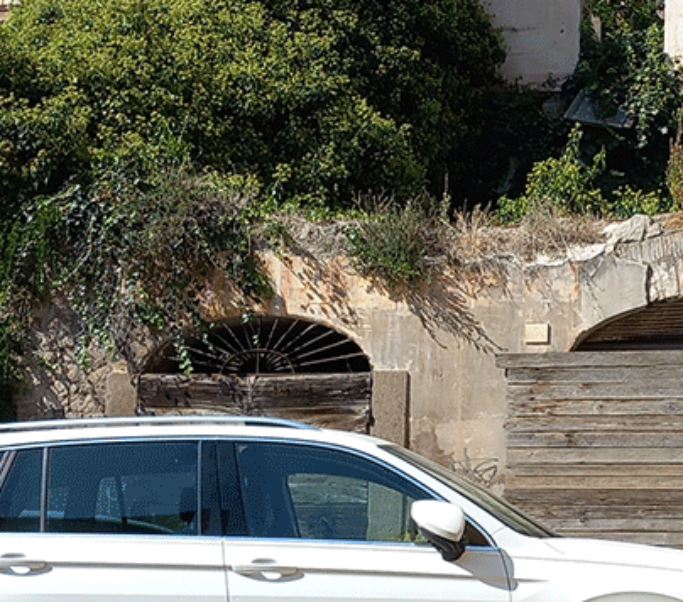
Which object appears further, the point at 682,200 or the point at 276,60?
the point at 276,60

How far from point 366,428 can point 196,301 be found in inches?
67.0

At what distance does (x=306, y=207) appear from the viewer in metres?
15.7

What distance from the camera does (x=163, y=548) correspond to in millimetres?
7574

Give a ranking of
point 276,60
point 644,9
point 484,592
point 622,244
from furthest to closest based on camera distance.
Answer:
point 644,9 > point 276,60 > point 622,244 > point 484,592

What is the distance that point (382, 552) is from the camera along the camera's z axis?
24.8 ft

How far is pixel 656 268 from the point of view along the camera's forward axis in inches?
527

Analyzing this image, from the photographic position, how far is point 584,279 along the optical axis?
1359 cm

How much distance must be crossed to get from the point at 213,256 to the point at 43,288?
1.45 meters

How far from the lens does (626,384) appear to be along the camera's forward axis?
12.3 m

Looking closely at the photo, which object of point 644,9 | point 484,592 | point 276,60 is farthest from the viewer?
point 644,9

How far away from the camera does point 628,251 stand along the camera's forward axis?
1350 centimetres

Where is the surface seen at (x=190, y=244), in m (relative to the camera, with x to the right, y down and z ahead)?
(-1.19, -0.45, 14.32)

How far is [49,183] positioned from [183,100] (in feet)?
6.97

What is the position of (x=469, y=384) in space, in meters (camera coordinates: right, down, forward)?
(0.96, 0.62, 13.69)

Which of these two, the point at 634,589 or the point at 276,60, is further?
the point at 276,60

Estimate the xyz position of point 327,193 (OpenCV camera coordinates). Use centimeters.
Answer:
(-14, -104, 1761)

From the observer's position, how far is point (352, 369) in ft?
47.4

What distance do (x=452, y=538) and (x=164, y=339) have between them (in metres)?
7.17

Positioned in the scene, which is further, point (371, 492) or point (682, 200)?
point (682, 200)

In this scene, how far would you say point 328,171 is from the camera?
17.6 m

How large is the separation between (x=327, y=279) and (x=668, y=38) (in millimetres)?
7807

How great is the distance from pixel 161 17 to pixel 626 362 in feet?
23.9
